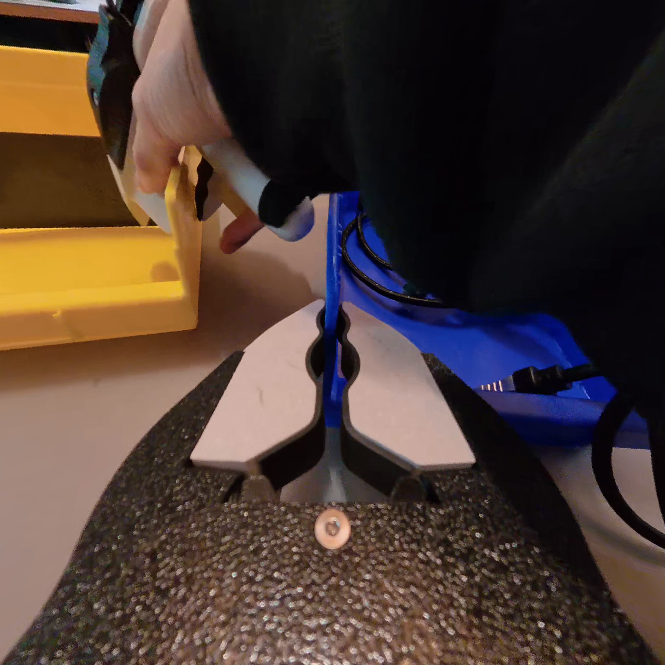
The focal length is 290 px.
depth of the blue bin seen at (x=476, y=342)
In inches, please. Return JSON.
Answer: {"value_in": 8.5}
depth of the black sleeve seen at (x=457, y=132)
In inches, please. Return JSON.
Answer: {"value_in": 1.8}
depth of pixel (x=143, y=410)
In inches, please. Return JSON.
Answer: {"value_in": 6.8}
